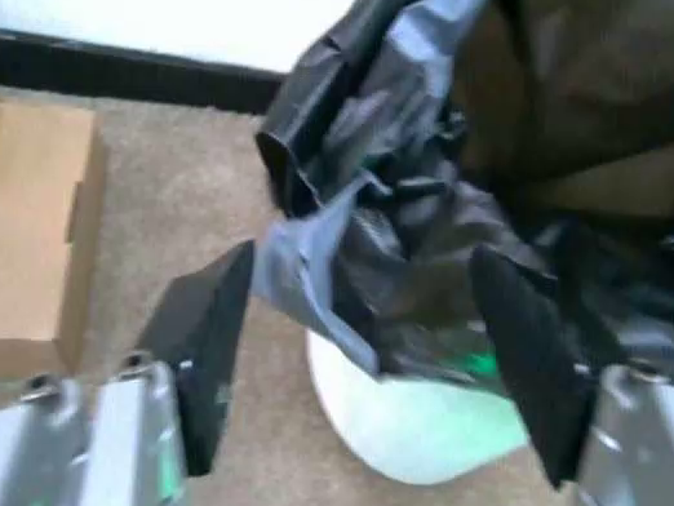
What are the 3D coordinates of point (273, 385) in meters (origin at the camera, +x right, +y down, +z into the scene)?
(-0.060, 0.096, 0.398)

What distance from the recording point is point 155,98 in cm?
49.9

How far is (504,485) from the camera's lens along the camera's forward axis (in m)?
0.415

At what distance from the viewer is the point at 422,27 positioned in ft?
0.514

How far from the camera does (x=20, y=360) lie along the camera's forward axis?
314 mm

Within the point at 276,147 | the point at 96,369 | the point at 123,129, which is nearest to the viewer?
the point at 276,147

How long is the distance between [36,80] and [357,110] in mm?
461

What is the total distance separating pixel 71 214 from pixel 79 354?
9.0cm

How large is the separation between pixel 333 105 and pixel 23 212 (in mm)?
313

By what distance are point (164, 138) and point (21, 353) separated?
24.0cm

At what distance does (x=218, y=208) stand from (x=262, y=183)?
2.34 inches

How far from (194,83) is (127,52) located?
0.074 meters

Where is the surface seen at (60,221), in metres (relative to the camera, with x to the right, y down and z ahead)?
(-0.231, -0.020, 0.343)

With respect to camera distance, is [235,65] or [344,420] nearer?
[344,420]

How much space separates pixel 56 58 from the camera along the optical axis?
44.8 cm

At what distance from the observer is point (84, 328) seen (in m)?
0.368

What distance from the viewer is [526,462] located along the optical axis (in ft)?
1.422

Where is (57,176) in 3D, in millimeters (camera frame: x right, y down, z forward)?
(-245, -50, 362)

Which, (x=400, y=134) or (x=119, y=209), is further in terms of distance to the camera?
(x=119, y=209)

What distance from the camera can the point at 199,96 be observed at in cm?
50.8

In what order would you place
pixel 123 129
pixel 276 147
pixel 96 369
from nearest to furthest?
pixel 276 147 < pixel 96 369 < pixel 123 129

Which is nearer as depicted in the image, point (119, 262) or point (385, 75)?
point (385, 75)

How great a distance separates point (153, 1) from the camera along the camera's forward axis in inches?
17.11
